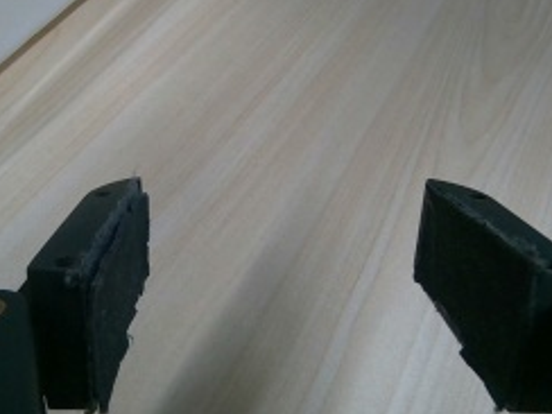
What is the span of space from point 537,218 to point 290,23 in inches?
5.19

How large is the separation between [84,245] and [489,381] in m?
0.07

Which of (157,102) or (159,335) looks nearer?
(159,335)

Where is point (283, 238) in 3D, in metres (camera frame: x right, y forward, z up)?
(0.002, 0.168, -0.011)

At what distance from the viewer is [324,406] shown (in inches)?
5.68

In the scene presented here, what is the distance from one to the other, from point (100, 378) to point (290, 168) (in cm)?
12.2

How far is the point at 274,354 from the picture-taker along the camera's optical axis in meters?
0.15

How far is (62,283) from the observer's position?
0.07m

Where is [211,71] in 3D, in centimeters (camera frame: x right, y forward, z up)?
(-2.7, 19.9, 5.6)

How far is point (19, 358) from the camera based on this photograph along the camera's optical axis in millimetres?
57

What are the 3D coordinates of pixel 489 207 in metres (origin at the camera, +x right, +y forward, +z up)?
(0.037, 0.089, 0.000)

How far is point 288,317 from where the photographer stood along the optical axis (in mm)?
155

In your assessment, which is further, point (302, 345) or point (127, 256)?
point (302, 345)

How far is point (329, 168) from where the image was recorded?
0.613 feet

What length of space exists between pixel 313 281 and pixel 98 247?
0.326 feet

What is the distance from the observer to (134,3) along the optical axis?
0.21 metres

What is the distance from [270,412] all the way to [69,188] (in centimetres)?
9.5

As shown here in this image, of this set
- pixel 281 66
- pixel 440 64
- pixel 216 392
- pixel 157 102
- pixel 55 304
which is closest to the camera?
pixel 55 304

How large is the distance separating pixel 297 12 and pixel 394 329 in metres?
0.15

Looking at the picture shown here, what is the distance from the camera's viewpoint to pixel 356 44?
0.23 meters

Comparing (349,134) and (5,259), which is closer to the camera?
(5,259)

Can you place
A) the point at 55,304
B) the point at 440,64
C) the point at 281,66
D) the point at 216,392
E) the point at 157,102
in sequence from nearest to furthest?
1. the point at 55,304
2. the point at 216,392
3. the point at 157,102
4. the point at 281,66
5. the point at 440,64

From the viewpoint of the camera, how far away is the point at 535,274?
0.07m
